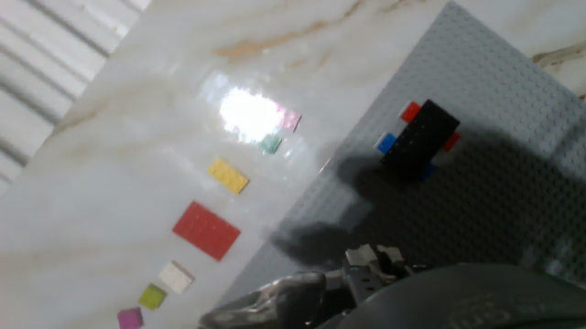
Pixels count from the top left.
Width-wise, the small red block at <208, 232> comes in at 0.030 m.
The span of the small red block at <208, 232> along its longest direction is 0.047 m.
